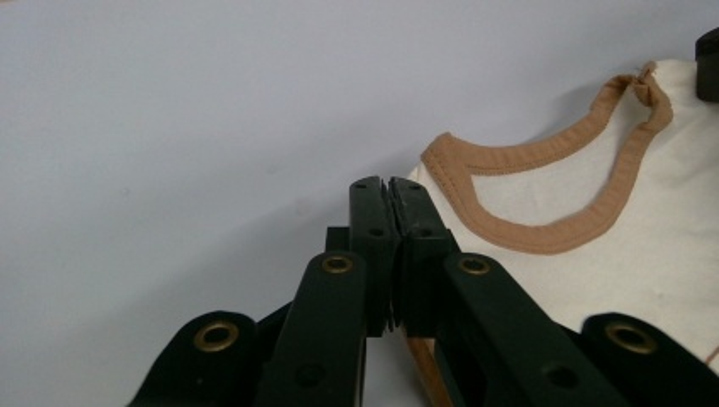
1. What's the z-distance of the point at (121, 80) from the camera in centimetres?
15.3 centimeters
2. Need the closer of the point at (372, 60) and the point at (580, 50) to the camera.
The point at (372, 60)
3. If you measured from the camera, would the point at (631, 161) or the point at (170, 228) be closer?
The point at (170, 228)
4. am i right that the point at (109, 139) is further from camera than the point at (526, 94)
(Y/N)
N
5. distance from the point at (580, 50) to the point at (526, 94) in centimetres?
6.3 centimeters
